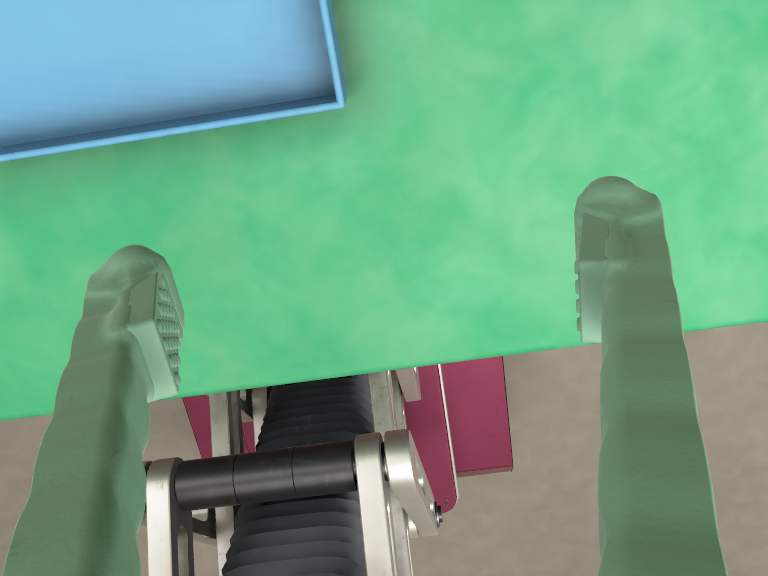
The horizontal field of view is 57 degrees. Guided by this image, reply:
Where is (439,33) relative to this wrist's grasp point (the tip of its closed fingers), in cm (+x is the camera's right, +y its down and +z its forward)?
(3.2, -12.6, 19.5)

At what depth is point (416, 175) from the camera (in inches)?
15.80

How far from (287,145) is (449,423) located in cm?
83.7

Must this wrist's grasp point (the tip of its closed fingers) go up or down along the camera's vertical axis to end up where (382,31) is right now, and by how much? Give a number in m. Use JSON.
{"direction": "up", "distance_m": 0.127}

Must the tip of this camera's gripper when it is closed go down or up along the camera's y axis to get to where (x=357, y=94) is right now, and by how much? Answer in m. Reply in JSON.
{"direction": "up", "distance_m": 0.097}

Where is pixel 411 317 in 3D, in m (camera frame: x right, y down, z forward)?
(0.017, 0.019, 0.441)

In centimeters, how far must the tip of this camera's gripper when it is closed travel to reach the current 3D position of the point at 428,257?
25.2

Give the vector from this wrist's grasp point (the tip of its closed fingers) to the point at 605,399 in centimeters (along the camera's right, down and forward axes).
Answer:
(3.4, 2.3, -7.6)

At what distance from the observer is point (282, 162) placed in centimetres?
39.8

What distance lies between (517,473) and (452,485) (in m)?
0.383

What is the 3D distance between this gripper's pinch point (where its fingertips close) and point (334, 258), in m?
0.252

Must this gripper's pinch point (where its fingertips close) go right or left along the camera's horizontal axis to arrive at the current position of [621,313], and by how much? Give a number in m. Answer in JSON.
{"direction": "right", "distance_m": 0.042}

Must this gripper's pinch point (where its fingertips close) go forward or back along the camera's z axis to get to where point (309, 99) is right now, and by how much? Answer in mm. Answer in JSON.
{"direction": "forward", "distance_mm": 201}

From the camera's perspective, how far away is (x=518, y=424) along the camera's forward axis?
140.8cm

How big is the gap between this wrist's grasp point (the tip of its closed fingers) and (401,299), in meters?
0.263

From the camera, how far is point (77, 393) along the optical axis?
11.8 cm

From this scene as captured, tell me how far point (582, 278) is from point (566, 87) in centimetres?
27.6

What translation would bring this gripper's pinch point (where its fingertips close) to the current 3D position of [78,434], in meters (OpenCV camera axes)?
(-0.044, 0.030, -0.067)

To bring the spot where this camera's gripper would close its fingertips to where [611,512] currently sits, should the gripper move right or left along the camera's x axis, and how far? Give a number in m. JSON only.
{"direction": "right", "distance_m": 0.028}

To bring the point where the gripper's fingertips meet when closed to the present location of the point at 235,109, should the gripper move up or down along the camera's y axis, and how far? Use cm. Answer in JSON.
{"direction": "up", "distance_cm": 8.9}
